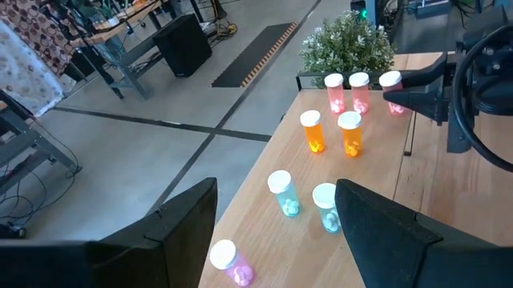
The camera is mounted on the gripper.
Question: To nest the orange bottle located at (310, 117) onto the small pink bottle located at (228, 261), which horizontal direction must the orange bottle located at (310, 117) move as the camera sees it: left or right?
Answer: left

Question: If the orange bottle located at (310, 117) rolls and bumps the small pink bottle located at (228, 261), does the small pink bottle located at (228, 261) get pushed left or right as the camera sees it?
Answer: left

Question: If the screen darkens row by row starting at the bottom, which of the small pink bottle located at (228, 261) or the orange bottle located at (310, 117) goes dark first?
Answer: the small pink bottle

